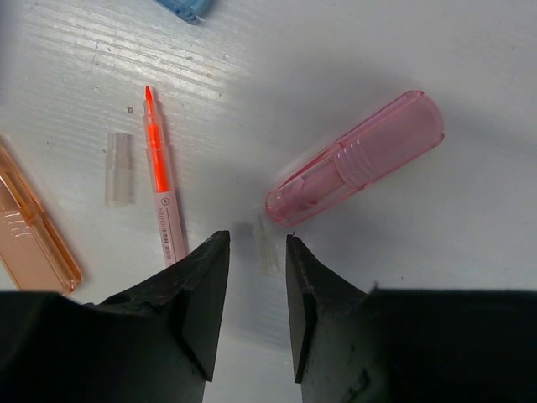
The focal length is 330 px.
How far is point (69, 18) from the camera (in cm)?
13.3
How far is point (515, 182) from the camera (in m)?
0.160
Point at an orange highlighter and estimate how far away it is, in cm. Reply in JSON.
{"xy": [166, 207], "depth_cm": 15.4}
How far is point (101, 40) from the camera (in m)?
0.136
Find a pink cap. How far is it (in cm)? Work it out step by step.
Pixel: (405, 129)
Edge pixels: (275, 220), (437, 107)
Apparent span = √((437 - 275)² + (220 - 107)²) = 198 px
Physical span ≈ 8.5 cm
Depth = focal length × physical span / apparent span = 330 × 8.5 / 198 = 14.2 cm
